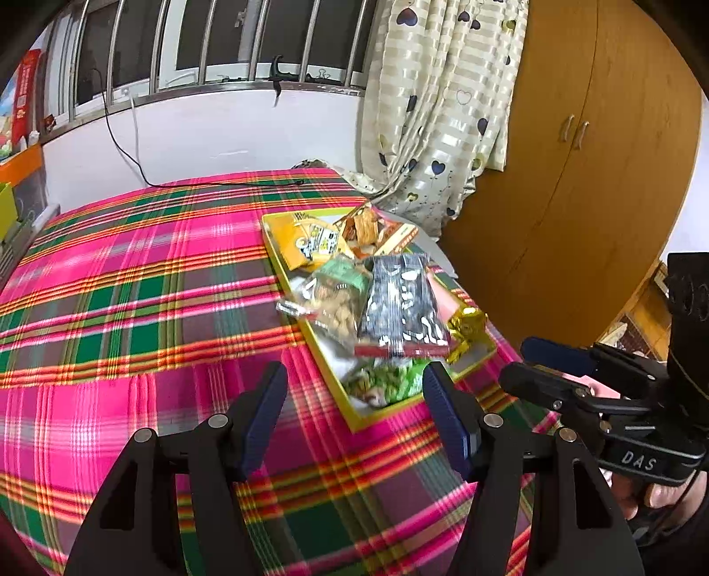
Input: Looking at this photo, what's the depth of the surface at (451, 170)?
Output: 811 millimeters
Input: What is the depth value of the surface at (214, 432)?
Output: 68 millimeters
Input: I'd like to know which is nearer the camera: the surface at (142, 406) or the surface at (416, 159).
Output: the surface at (142, 406)
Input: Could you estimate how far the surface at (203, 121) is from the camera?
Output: 535 millimeters
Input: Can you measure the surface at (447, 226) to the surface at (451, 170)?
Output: 311 millimeters
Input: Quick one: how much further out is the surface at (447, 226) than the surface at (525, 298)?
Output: 254 millimeters
